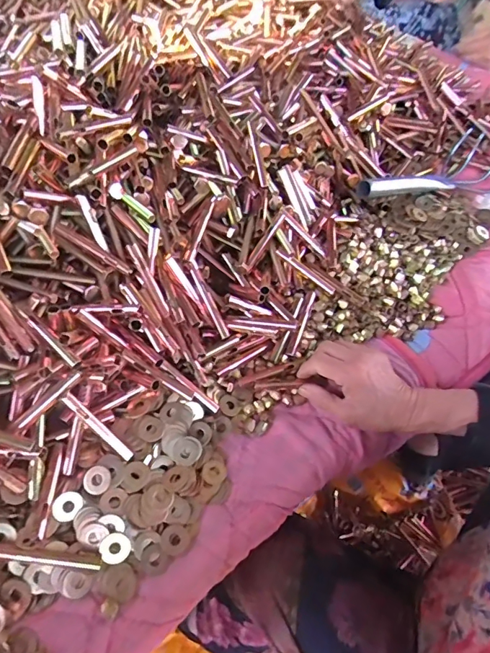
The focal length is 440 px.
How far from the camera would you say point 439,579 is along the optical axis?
0.452 meters

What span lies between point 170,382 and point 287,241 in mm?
221

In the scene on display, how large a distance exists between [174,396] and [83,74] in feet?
1.231

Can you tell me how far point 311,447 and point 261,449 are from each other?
5.2 centimetres

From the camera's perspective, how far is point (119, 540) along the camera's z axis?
0.386 m

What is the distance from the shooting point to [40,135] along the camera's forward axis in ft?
1.617

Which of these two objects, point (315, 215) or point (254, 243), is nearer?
point (254, 243)

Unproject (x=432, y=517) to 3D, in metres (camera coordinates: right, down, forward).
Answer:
(0.376, 0.383, 0.854)

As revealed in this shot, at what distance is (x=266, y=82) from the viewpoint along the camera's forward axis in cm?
66.6

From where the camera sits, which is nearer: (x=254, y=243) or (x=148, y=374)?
(x=148, y=374)

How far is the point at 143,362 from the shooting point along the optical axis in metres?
0.447

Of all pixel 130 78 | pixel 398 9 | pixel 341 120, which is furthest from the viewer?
pixel 398 9

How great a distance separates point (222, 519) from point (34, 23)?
3.037 feet

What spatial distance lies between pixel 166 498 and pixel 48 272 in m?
0.265

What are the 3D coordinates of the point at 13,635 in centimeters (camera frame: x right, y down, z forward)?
(-18.5, 24.7, 35.3)

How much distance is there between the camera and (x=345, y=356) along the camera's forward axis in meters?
0.468

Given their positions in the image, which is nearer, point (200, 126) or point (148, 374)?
point (148, 374)

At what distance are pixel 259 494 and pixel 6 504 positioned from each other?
0.225 m

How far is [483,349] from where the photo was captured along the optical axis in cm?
54.6

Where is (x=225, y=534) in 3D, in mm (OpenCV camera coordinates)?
(-17, 191, 400)

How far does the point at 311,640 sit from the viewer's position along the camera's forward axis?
15.58 inches

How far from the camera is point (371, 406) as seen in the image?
44.5 centimetres

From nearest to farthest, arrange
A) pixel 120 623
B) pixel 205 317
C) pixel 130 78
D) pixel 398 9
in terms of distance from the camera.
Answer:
pixel 120 623 → pixel 205 317 → pixel 130 78 → pixel 398 9
